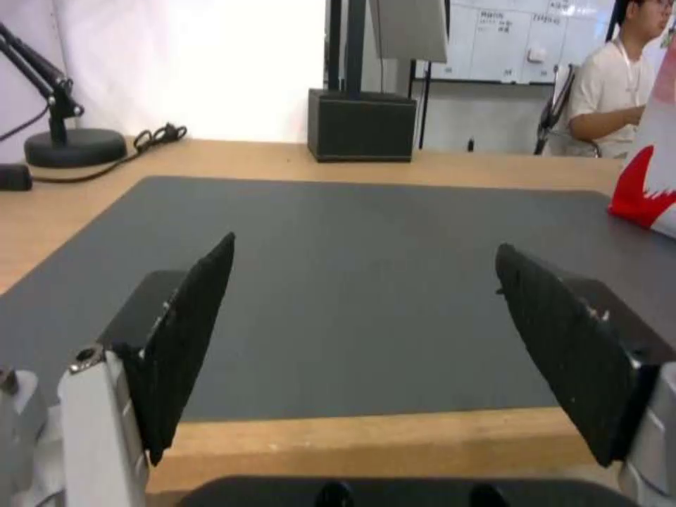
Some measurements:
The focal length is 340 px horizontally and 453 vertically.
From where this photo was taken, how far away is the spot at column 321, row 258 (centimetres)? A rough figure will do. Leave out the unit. 37
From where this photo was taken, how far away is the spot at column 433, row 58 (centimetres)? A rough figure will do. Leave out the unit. 177
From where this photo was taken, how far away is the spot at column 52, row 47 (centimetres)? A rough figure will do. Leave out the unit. 67
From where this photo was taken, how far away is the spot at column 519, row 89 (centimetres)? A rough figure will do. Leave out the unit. 305
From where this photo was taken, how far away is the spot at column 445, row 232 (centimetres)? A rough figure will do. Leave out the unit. 44
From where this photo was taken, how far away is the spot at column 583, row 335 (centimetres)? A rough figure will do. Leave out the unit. 9
